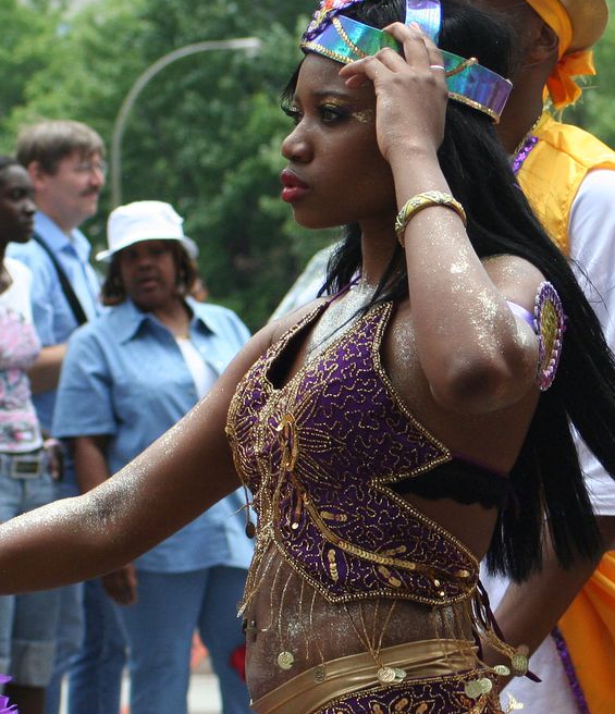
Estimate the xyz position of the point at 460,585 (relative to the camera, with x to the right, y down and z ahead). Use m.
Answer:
(0.20, 0.30, 2.53)

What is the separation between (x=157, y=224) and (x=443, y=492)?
418cm

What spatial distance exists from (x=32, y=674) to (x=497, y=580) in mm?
3368

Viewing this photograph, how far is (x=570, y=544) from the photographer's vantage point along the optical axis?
281cm

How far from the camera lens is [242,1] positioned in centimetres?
4113

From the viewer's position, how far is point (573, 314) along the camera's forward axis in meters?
2.65

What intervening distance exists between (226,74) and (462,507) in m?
38.5

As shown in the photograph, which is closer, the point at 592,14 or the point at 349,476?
the point at 349,476

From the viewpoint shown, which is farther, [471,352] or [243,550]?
[243,550]

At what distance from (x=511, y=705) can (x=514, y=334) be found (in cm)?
75

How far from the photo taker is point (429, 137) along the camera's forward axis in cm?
254

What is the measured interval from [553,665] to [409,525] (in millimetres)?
778

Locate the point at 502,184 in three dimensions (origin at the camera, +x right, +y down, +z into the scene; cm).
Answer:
(27, -24, 268)

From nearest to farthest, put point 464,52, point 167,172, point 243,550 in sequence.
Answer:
point 464,52 < point 243,550 < point 167,172

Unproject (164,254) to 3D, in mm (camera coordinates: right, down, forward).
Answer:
(-493, -356, 6632)

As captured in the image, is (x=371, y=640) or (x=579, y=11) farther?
(x=579, y=11)

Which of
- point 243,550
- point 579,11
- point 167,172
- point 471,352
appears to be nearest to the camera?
point 471,352

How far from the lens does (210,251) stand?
40675mm

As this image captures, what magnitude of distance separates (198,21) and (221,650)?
36.0m

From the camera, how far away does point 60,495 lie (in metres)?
6.62

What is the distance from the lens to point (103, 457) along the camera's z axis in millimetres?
6488

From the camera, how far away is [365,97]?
2.64 m

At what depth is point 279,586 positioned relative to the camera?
258 cm
